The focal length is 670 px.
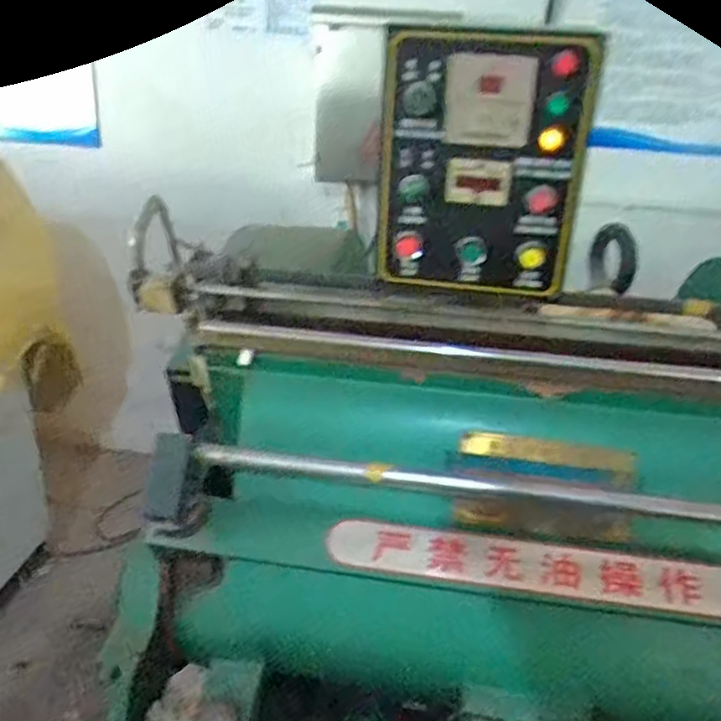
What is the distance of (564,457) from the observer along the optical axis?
0.85 metres

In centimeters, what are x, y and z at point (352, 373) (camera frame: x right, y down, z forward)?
(-1.1, 1.8, 93.7)

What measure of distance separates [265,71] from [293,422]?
1497 millimetres

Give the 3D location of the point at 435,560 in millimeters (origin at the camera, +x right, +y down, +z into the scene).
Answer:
(91, 244, 821)

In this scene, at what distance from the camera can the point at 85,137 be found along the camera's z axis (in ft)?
7.44

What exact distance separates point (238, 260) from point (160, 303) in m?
0.13

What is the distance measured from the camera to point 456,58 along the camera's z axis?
0.59m

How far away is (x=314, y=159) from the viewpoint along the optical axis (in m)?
2.12

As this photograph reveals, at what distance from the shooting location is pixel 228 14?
202.6 cm

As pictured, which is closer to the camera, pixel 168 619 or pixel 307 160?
pixel 168 619

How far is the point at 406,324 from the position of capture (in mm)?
928

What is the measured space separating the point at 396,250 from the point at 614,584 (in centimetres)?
47.1

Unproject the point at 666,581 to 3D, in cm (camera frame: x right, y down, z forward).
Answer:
(36.0, 26.1, 79.4)

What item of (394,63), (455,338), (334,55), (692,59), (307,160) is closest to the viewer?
(394,63)

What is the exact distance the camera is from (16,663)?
66.81 inches

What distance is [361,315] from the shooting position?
0.95 m

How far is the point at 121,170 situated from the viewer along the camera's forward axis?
7.633 ft

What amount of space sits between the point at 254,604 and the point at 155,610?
0.430 ft

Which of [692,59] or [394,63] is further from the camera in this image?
[692,59]

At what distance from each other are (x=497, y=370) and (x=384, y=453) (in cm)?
20.0

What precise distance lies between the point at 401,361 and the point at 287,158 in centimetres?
144.2

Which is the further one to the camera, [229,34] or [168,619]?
[229,34]

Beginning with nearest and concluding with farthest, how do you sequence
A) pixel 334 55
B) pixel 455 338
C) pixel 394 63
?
1. pixel 394 63
2. pixel 455 338
3. pixel 334 55
